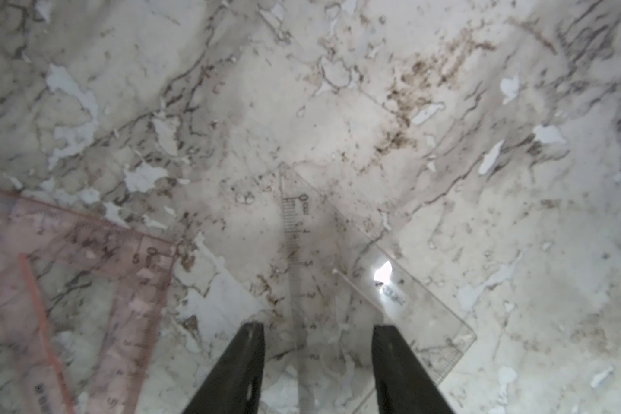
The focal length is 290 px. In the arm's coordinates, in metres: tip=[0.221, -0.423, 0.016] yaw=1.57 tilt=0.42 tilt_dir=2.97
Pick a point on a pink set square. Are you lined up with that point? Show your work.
Pink set square: at (77, 268)
Where the gripper would land: (315, 328)
Gap right in the picture ~ -0.078 m
Gap up in the picture ~ 0.021 m
Picture right, in the arm's axes = (cos(yaw), sin(yaw)) = (cos(1.57), sin(1.57)) = (0.001, 1.000)
Picture up, in the arm's axes = (-sin(yaw), cos(yaw)) = (-1.000, 0.001)
Move = gap right * picture right + gap up * picture up = -0.078 * (0.001, 1.000) + 0.021 * (-1.000, 0.001) = (-0.021, -0.078) m
New position = tip + move = (0.221, -0.423) + (-0.021, -0.078) = (0.200, -0.501) m
Length of the move = sqrt((-0.021)**2 + (-0.078)**2) = 0.081 m
Lined up (within 0.02 m)? 0.081 >= 0.02, so no
